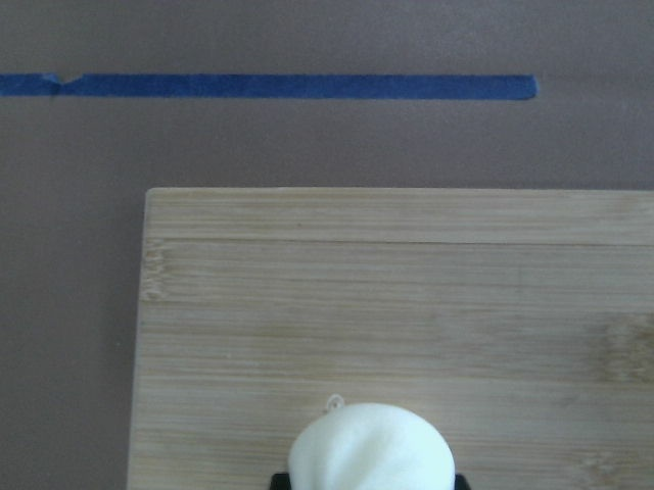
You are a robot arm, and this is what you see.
> camera to the spot at pixel <133, 102> longer than camera to the spot at pixel <462, 461>?
yes
> The spot at pixel <433, 327> or the spot at pixel <312, 16>, farther from camera?
spot at pixel <312, 16>
> What depth would a depth sensor at the camera report for the spot at pixel <38, 450> (inches)?
7.2
> How far into the scene is the spot at pixel <440, 236>, counting from the camera (inches)?
6.6
> What's the camera depth reading for the spot at pixel <158, 199> (inches)?
6.9
